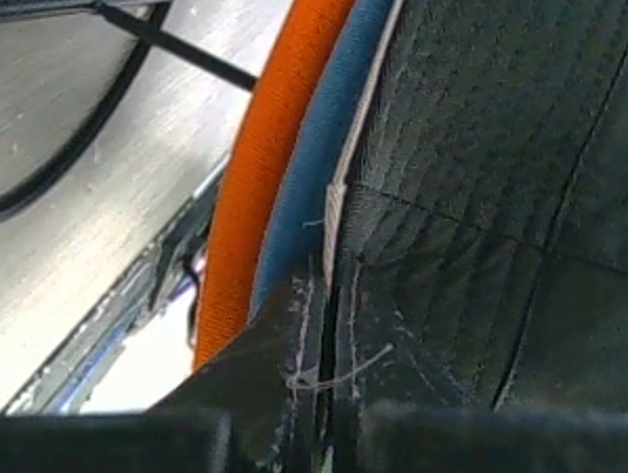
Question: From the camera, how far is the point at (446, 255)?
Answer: 16.6cm.

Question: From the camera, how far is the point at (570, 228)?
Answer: 17.8cm.

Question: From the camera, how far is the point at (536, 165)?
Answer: 17.5cm.

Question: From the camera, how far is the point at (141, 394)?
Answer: 76.9cm.

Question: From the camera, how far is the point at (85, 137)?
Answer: 28.8cm.

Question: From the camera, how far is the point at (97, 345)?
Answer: 49.4cm.

